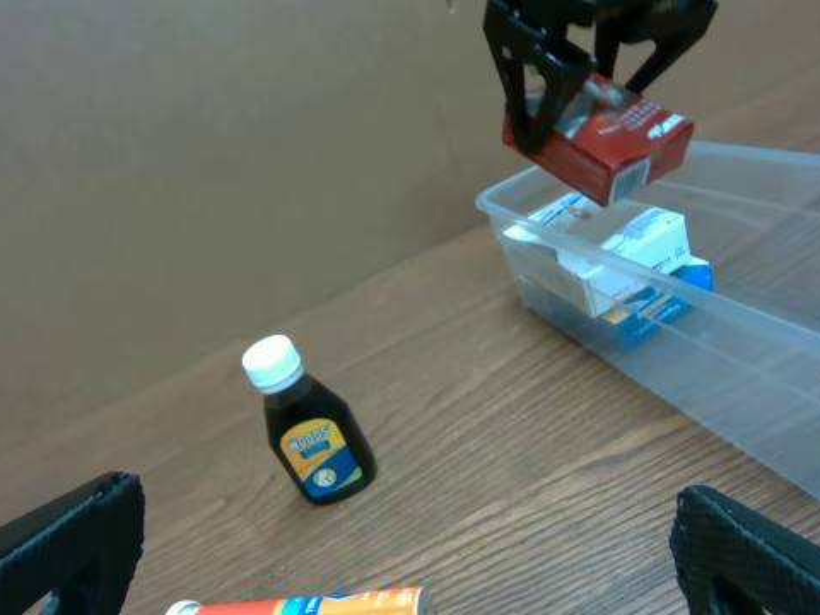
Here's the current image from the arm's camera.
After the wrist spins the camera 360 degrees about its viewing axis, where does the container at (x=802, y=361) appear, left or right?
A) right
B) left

A) right

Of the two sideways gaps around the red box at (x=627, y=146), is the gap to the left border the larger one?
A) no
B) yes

B) yes

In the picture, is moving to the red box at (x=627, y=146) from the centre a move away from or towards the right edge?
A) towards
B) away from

A) towards

